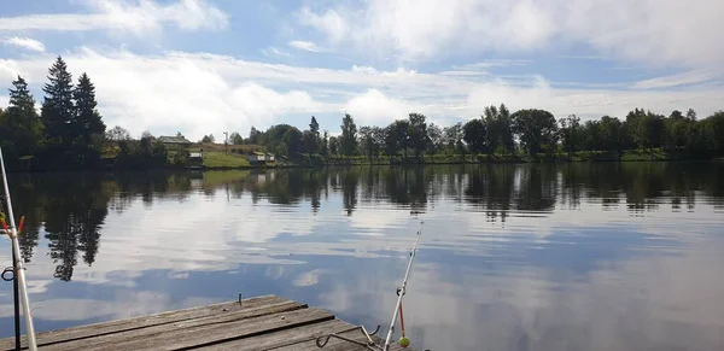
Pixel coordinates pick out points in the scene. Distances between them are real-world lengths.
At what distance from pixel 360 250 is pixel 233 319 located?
11.1 metres

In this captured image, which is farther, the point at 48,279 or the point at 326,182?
the point at 326,182

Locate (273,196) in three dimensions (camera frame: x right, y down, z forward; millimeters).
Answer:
(-7738, 1790, 47469)

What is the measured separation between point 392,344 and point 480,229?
1753cm

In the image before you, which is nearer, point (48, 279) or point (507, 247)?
point (48, 279)

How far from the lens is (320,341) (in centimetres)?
708

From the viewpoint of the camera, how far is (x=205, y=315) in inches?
335

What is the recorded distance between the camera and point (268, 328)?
7.72 m

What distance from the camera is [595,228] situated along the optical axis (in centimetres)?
2361

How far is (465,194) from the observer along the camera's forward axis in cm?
4447

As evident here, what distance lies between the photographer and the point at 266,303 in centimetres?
922

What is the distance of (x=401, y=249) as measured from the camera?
19516 mm

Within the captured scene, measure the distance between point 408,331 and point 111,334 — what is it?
5250 millimetres

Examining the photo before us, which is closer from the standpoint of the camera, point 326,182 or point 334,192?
point 334,192

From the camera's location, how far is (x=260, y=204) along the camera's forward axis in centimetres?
3909

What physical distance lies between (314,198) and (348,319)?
32234 millimetres

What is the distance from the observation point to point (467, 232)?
914 inches

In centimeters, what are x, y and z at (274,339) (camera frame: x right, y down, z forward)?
(-117, 220, 728)

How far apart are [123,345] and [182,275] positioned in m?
8.84

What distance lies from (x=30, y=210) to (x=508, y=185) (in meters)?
42.4

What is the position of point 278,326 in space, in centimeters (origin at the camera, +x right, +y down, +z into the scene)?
(-121, 217, 784)

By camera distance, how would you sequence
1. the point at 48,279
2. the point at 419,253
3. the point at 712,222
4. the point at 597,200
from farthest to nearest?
the point at 597,200 > the point at 712,222 > the point at 419,253 > the point at 48,279

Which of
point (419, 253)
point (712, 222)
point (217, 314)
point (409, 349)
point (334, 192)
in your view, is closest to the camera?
point (409, 349)
